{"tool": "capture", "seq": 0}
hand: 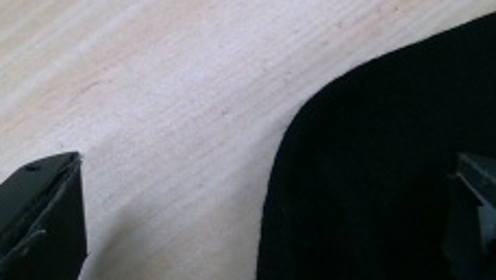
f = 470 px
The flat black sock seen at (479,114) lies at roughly 113 millimeters from the camera.
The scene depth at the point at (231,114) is 118 millimeters.
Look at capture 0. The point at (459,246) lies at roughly 88 millimeters from the camera.
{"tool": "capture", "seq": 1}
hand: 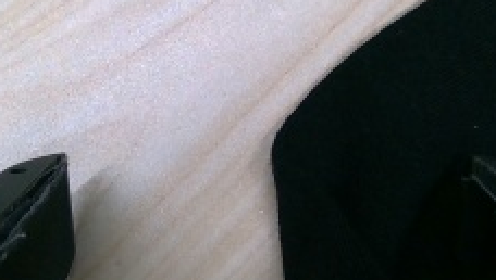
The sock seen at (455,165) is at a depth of 95 millimeters.
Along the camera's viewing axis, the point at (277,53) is 112 millimeters out.
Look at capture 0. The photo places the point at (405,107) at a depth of 111 millimeters.
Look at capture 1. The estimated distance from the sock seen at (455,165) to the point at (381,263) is 25 millimeters.
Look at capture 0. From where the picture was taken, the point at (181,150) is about 115 millimeters away.
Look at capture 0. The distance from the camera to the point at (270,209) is 96 millimeters.
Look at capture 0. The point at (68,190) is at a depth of 83 millimeters.
